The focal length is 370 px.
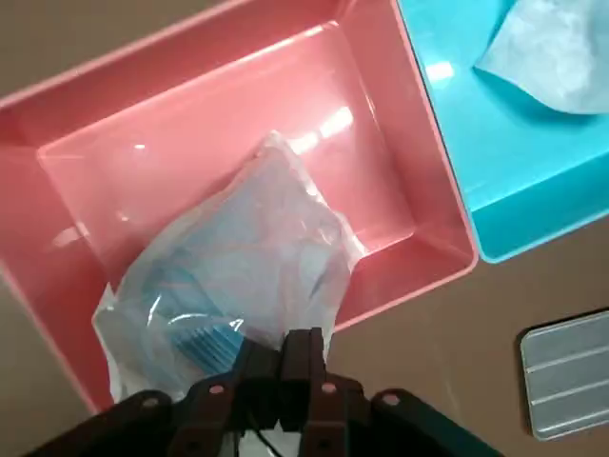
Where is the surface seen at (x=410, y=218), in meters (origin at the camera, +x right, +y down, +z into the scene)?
(0.104, -0.014, 0.373)

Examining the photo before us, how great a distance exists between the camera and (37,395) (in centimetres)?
37.9

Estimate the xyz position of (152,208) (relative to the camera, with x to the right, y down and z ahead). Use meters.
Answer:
(-0.147, -0.023, 0.348)

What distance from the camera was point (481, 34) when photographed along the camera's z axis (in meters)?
0.35

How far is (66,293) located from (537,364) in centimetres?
49.5

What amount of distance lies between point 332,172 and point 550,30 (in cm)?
23.9

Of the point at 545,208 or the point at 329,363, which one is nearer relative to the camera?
the point at 545,208

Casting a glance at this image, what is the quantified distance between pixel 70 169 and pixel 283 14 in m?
0.23

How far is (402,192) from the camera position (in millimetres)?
366

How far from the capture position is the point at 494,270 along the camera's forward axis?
0.40m

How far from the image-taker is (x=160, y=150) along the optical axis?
33.9cm

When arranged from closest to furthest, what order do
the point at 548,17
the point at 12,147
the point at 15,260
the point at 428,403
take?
the point at 15,260 < the point at 12,147 < the point at 548,17 < the point at 428,403

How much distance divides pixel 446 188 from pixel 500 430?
34.6 centimetres

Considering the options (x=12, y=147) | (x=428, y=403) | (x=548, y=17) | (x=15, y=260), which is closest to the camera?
(x=15, y=260)

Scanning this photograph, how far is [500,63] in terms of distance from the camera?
337 mm

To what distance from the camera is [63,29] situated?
0.31 m

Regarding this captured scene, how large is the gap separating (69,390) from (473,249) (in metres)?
0.42

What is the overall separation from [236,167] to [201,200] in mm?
46

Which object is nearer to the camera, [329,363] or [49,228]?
[49,228]

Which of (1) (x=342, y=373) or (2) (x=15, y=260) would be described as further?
(1) (x=342, y=373)

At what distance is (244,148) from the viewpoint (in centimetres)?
34.5

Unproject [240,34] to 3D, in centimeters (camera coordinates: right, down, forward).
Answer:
(-5.2, -15.2, 28.2)

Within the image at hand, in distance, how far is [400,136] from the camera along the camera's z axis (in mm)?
319
